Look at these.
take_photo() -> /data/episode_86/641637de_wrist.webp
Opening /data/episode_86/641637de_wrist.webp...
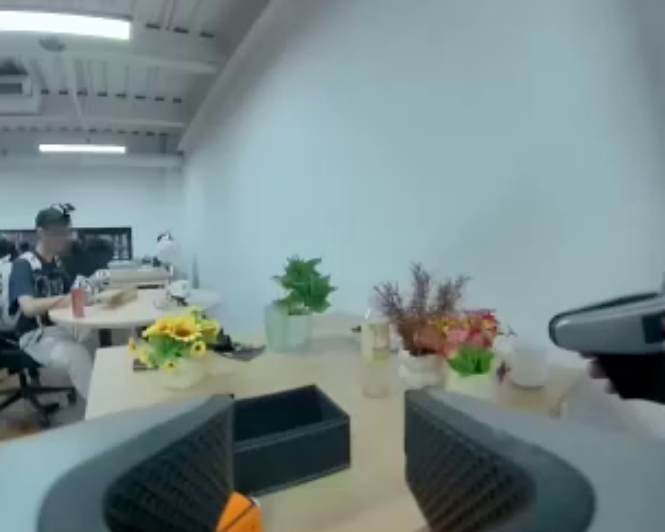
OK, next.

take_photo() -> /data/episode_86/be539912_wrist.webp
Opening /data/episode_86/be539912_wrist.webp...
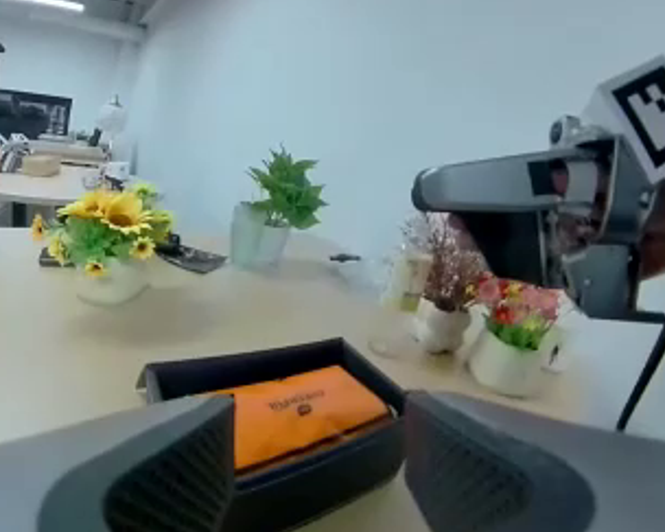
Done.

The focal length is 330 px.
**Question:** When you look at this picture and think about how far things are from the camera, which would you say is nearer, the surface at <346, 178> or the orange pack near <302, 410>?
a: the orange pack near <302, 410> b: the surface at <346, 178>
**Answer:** a

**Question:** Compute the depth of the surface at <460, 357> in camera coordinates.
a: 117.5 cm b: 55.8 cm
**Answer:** b

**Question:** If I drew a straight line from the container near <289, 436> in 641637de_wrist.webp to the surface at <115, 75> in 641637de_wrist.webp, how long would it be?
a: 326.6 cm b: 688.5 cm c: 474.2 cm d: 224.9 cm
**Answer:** c

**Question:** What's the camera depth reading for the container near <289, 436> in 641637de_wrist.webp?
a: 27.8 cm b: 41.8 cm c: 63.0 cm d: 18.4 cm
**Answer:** b

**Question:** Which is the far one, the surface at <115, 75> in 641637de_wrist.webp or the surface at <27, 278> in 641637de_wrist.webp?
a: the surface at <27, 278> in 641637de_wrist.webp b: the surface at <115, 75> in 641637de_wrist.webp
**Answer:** b

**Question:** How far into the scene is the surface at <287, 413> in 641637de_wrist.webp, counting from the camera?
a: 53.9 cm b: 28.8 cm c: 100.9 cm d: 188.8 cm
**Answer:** a

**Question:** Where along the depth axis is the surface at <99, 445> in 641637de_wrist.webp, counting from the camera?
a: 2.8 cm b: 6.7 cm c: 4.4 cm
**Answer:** b

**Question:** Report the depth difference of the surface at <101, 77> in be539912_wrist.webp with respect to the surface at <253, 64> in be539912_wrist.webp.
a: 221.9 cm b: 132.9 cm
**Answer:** a

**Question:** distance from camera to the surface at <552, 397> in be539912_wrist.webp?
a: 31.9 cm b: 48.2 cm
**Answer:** b

